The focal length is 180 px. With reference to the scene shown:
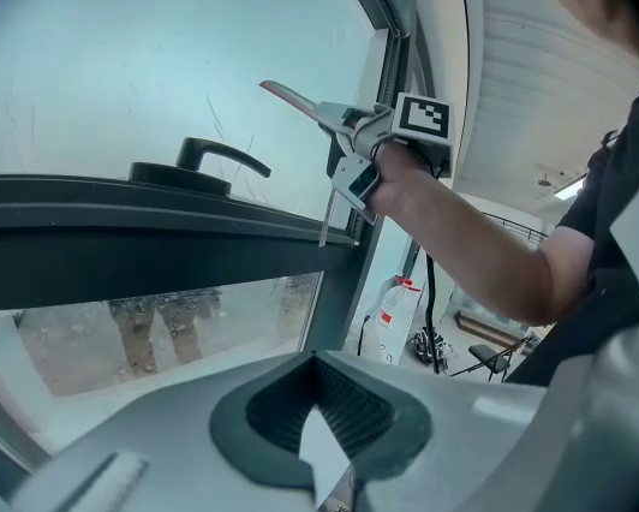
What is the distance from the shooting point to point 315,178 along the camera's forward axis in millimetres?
400

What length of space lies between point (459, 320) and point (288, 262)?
3.707 m

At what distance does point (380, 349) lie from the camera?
73.5 centimetres

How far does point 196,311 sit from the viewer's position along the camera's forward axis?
30.3 cm

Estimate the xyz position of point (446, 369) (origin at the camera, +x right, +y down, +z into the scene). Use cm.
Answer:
(137.9, 121.9, 154.1)

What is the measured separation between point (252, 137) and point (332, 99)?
0.259 metres

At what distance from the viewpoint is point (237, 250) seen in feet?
0.736

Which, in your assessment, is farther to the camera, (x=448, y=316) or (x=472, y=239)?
(x=448, y=316)

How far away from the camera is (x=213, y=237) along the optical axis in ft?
0.622

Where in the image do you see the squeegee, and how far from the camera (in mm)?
(298, 100), 238 mm

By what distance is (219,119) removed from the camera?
0.635 ft

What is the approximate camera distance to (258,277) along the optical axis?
0.897 ft

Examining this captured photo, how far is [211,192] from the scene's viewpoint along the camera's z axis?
0.632 ft

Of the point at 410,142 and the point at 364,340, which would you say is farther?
the point at 364,340

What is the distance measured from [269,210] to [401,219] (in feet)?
0.610

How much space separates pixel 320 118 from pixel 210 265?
249 millimetres

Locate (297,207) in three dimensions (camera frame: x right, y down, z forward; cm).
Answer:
(-4.7, -10.4, 38.0)

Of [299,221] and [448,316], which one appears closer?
[299,221]
